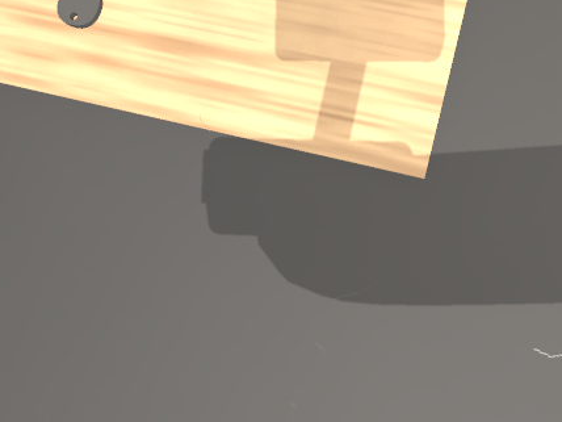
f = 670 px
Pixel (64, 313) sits 32 cm from the camera.
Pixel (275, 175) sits 31 cm from the camera.
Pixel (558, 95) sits 29 cm from the camera.
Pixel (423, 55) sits 30 cm from the camera.
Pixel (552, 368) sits 27 cm from the camera.
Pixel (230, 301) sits 30 cm from the camera.
